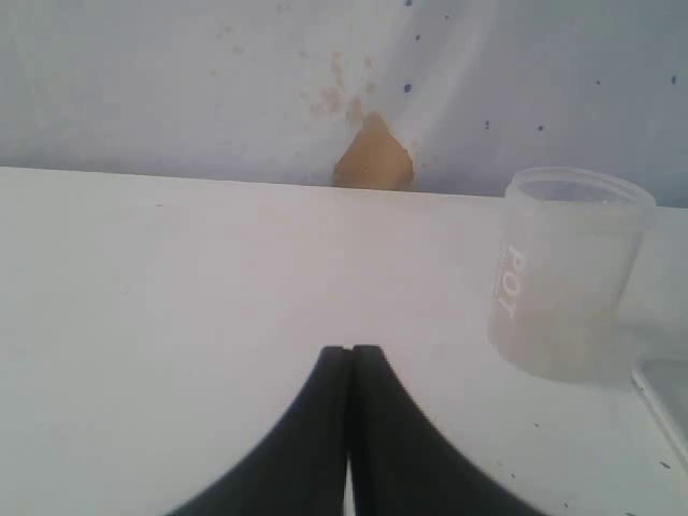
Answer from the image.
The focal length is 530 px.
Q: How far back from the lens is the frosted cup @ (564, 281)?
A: 0.361 m.
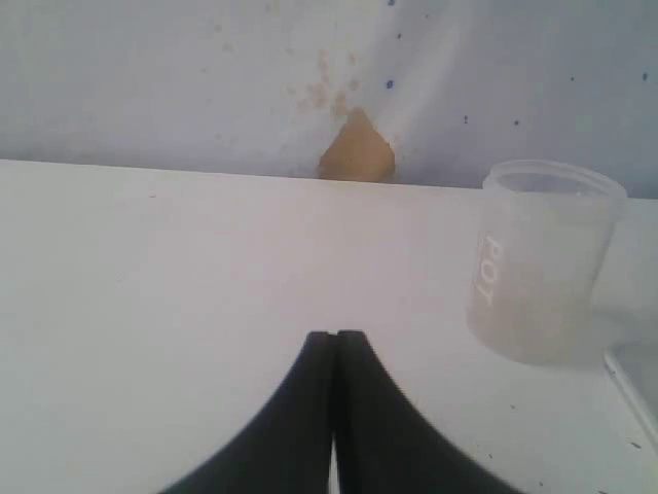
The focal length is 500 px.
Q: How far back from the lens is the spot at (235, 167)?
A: 0.786 m.
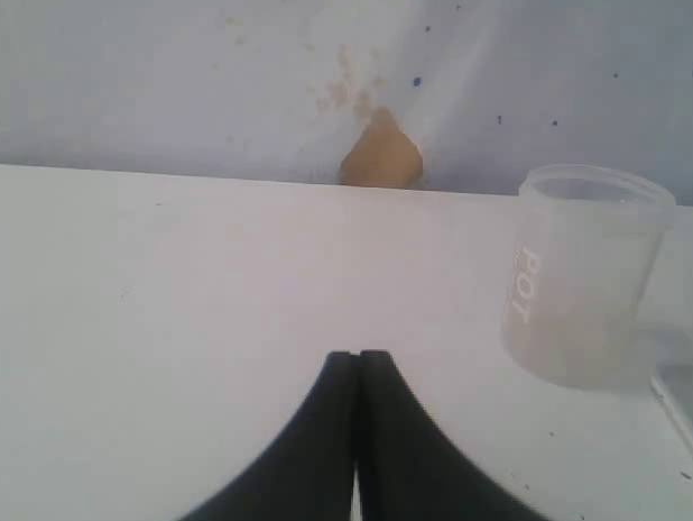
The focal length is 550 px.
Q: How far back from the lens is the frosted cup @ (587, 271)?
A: 0.360 m.
